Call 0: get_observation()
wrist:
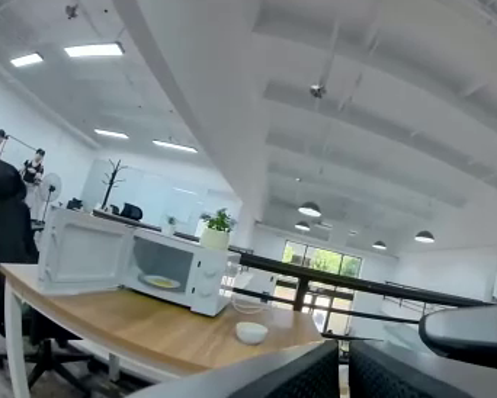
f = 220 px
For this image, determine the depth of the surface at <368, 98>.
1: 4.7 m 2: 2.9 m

2: 2.9 m

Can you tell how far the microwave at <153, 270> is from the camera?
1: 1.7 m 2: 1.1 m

2: 1.1 m

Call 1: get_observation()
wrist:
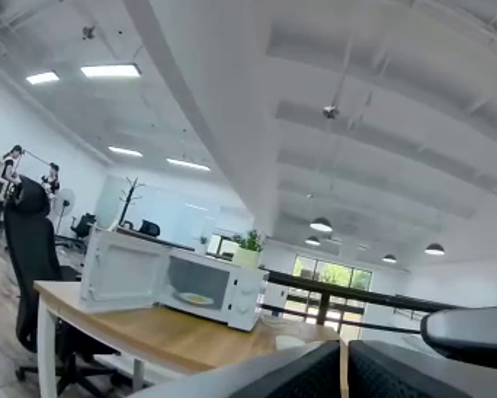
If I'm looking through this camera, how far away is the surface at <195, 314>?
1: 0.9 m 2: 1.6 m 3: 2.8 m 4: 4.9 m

1: 0.9 m

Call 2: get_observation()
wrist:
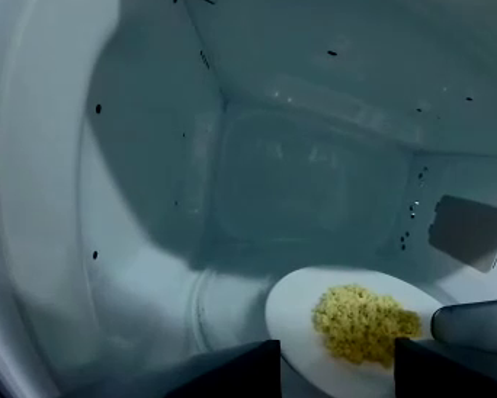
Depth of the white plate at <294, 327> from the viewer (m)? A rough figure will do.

0.1 m

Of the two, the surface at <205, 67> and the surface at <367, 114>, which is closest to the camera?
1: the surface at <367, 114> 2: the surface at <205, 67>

2: the surface at <205, 67>

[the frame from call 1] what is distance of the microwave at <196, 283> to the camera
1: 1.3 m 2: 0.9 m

2: 0.9 m

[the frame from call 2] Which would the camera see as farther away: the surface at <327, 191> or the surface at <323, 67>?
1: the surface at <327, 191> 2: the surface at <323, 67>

1: the surface at <327, 191>

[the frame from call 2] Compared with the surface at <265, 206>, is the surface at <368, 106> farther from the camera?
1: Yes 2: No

2: No

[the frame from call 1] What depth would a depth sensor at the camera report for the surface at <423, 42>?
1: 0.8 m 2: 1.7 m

2: 1.7 m

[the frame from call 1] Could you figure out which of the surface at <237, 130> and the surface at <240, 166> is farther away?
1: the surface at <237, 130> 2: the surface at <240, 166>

2: the surface at <240, 166>

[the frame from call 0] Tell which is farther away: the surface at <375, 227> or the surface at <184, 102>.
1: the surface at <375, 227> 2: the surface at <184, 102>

1: the surface at <375, 227>

